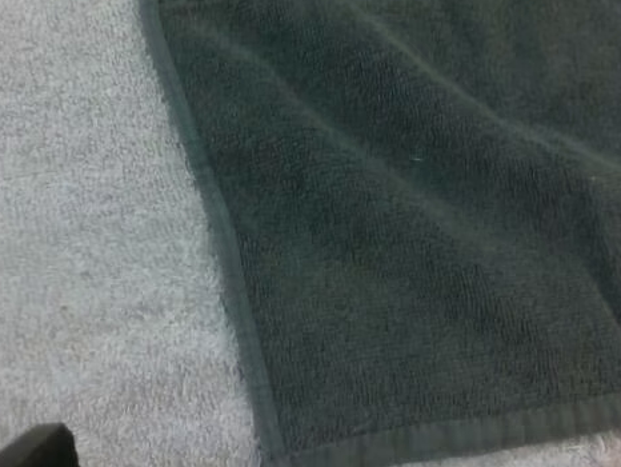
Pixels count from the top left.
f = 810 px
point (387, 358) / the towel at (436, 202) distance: 0.067 m
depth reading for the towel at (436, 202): 0.315 m
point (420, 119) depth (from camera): 0.332 m
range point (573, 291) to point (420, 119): 0.091 m
